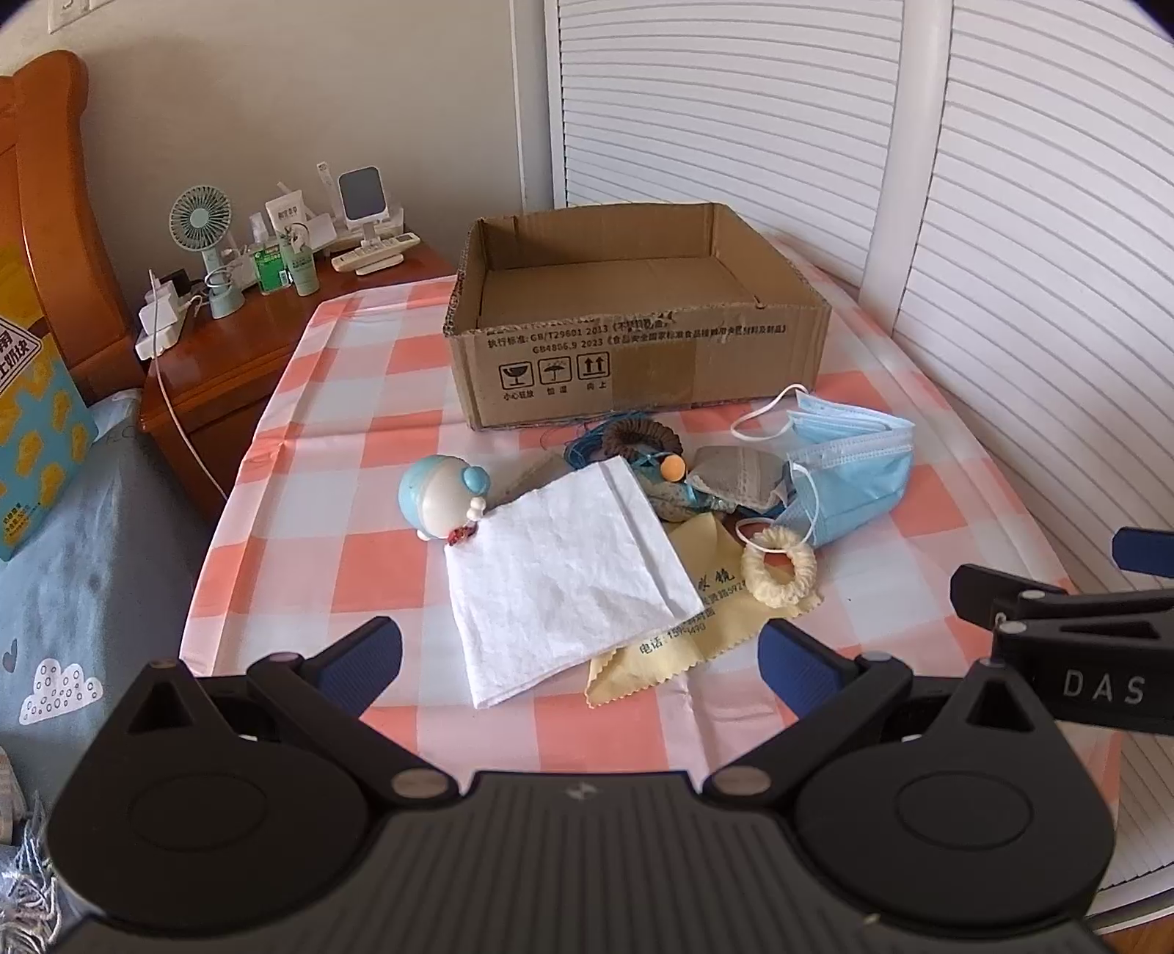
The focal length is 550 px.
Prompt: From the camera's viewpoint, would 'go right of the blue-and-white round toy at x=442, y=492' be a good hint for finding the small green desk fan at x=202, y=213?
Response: no

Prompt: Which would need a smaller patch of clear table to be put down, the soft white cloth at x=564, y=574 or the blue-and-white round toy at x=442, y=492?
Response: the blue-and-white round toy

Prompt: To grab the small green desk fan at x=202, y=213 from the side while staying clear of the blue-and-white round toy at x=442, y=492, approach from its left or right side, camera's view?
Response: left

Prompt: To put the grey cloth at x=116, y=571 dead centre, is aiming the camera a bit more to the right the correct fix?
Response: no

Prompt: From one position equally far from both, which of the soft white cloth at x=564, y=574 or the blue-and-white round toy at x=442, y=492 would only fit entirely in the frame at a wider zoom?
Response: the soft white cloth

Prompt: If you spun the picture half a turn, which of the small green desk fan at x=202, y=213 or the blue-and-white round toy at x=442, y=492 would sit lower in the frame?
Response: the small green desk fan

